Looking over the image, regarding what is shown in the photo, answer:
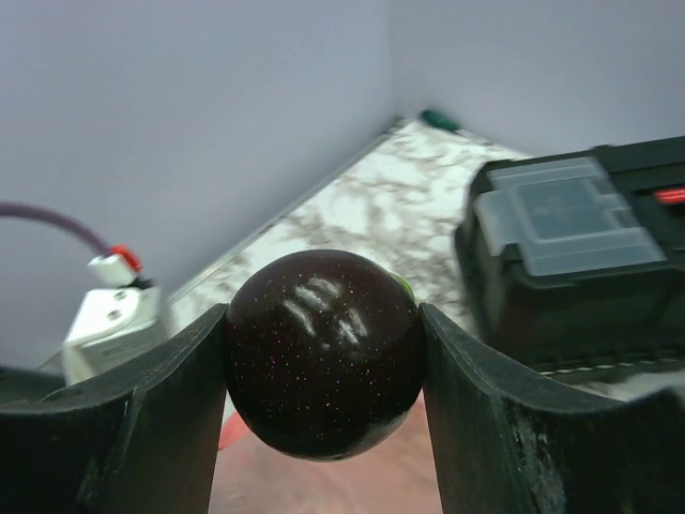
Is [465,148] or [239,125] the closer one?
[239,125]

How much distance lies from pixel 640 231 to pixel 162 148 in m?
0.589

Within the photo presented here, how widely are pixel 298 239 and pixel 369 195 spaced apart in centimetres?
15.4

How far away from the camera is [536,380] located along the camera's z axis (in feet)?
0.267

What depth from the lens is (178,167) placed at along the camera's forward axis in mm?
634

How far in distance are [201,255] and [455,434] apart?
2.289ft

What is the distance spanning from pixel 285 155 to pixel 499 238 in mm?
494

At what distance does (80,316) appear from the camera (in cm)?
21.7

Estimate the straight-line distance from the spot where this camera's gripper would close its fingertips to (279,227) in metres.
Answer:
0.609

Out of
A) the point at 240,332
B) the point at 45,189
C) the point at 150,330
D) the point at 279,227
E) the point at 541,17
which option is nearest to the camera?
the point at 240,332

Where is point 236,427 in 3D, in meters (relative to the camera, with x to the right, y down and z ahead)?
(-0.135, 0.208, 0.516)

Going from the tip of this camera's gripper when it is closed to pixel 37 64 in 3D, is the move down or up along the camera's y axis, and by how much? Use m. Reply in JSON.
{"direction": "up", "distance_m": 0.236}

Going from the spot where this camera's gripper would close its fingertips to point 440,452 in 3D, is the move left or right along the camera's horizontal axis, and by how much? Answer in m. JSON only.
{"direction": "right", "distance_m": 0.032}

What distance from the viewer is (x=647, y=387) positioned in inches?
18.35

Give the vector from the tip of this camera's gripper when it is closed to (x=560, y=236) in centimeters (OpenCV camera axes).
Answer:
(19.4, -4.0, 21.5)

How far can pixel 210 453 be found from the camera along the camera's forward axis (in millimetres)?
112

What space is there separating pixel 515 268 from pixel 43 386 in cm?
34.4

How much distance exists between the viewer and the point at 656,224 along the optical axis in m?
0.357

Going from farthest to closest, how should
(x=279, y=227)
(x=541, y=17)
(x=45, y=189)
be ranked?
(x=279, y=227) → (x=541, y=17) → (x=45, y=189)

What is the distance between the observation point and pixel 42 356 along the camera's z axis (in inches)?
24.32

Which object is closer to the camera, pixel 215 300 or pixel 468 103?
pixel 215 300

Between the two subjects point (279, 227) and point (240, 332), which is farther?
point (279, 227)

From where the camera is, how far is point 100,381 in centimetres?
8.3

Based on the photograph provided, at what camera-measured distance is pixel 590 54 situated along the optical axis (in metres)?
0.583

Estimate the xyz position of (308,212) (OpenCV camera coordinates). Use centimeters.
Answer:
(-6.6, -8.4, 75.6)

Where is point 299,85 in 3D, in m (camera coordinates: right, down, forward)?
(-0.079, -0.299, 0.719)

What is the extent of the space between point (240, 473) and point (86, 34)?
538mm
